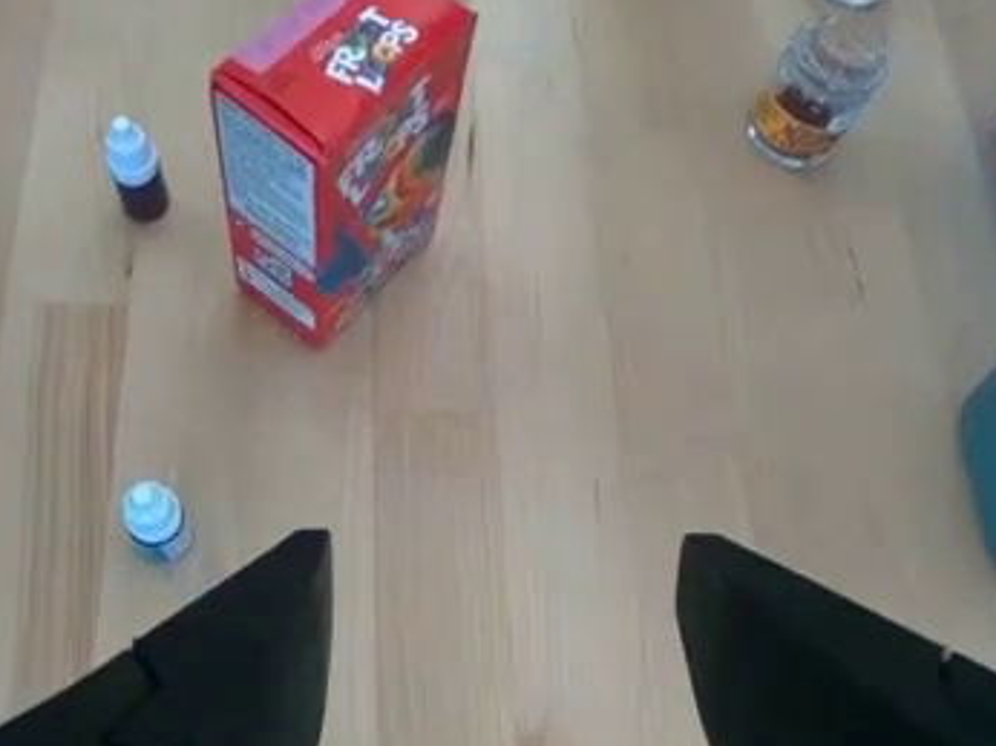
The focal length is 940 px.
Q: If you cut the photo in half but wanted to keep the jar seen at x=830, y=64, which half would you throw away, right or left?
a. right b. left
A: b
Q: Were the jar moved across to the gripper's other side, would it appear right of the gripper in the image?
a. yes b. no
A: b
